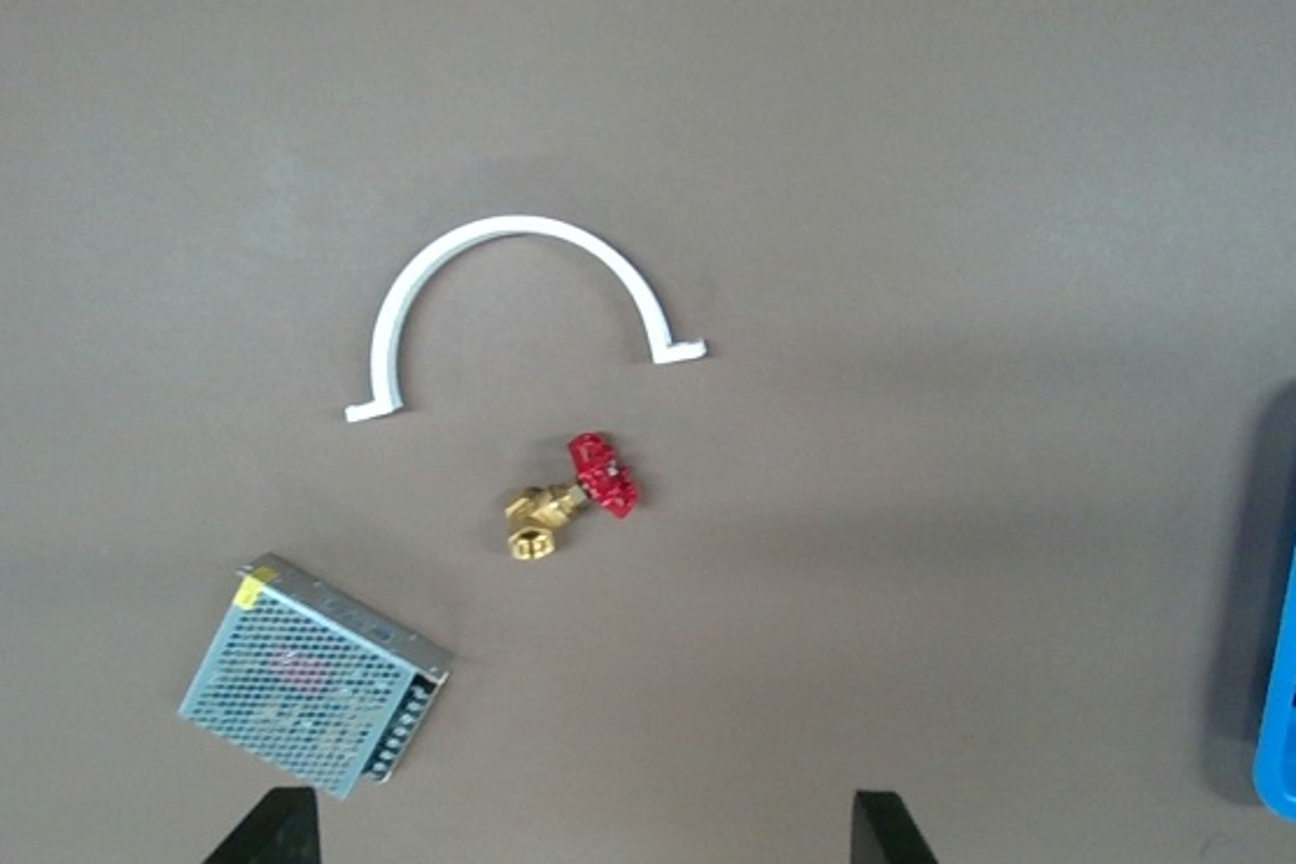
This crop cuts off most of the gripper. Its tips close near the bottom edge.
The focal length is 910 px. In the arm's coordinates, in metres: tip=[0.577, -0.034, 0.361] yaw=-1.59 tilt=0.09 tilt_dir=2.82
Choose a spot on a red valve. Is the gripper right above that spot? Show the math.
Red valve: at (604, 478)
Going straight down, the gripper lands at: (641, 494)
Offset right in the image ≈ -0.018 m
Offset up in the image ≈ 0.017 m
Image right, in the arm's axes = (cos(yaw), sin(yaw)) = (cos(-1.59), sin(-1.59)) = (-0.019, -1.000)
Image up, in the arm's axes = (-sin(yaw), cos(yaw)) = (1.000, -0.019)
Move = offset right × image right + offset up × image up = -0.018 × (-0.019, -1.000) + 0.017 × (1.000, -0.019) = (0.017, 0.018) m
New position = tip + move = (0.577, -0.034) + (0.017, 0.018) = (0.594, -0.016) m
Length of the move = √(0.017² + 0.018²) = 0.025 m
Lined up (within 0.02 m)? 0.025 ≥ 0.02, so no
